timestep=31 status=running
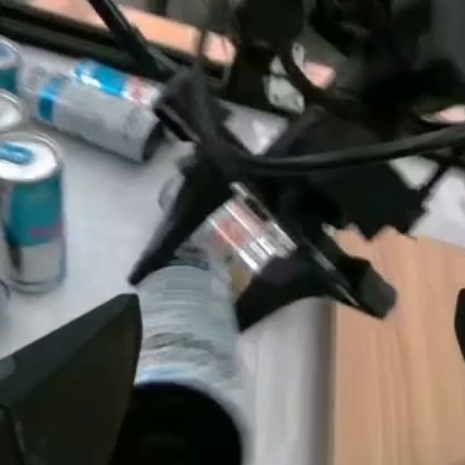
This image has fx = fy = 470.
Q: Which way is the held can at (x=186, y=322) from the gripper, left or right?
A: I'd say left.
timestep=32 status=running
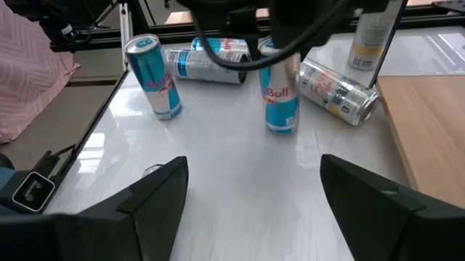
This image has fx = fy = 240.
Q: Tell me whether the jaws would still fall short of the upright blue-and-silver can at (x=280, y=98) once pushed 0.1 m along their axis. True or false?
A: True.
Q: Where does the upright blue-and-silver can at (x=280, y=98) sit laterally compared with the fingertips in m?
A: Approximately 0.052 m right.
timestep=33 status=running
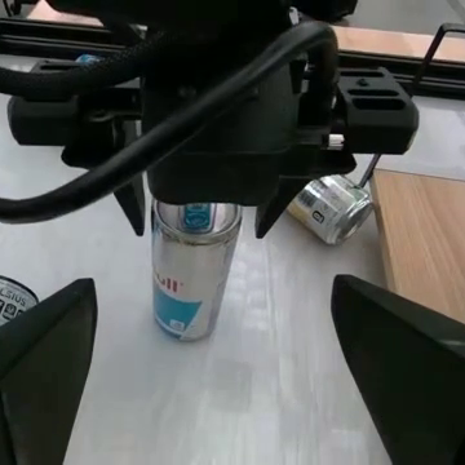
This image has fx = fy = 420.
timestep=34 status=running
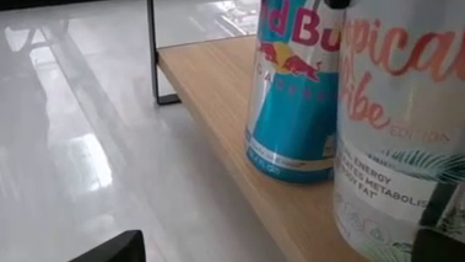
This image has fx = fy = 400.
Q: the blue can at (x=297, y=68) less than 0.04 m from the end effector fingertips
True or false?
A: False.
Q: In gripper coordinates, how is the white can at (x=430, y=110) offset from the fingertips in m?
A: Move the gripper 0.031 m right, 0.040 m up and 0.009 m back.
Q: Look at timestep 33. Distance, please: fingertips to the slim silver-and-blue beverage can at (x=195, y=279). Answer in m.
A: The fingertips are 0.151 m from the slim silver-and-blue beverage can at (x=195, y=279).
